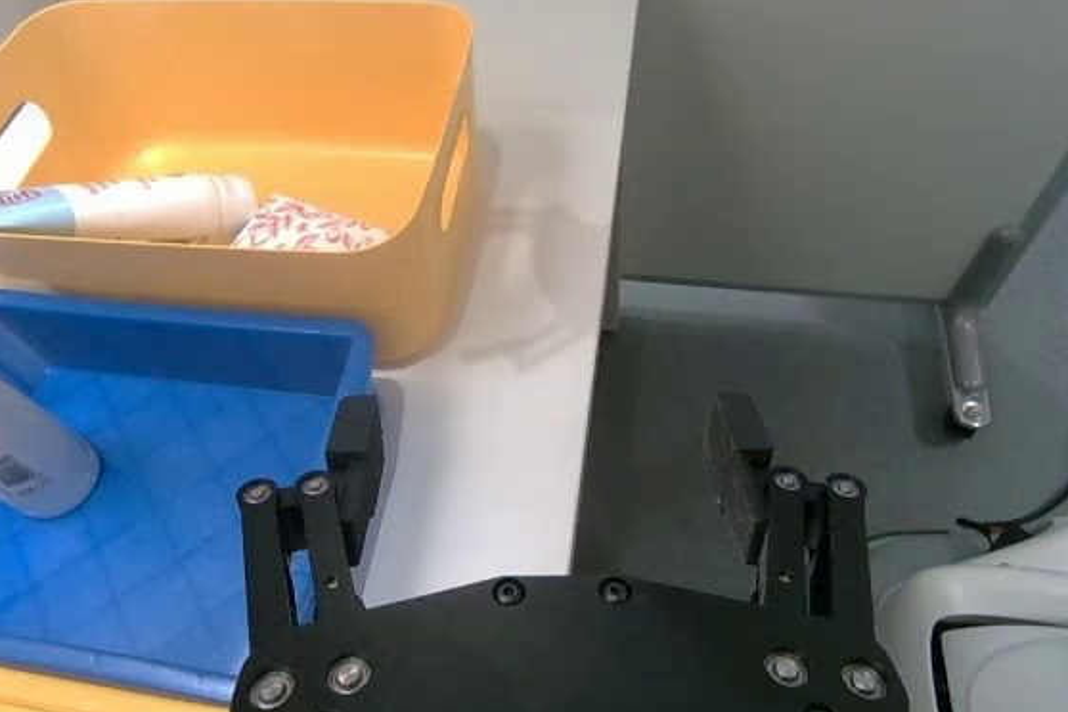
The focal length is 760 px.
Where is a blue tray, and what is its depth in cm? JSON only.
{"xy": [198, 402], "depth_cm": 45.0}
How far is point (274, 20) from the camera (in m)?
0.42
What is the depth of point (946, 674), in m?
0.70
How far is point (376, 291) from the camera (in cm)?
38.5
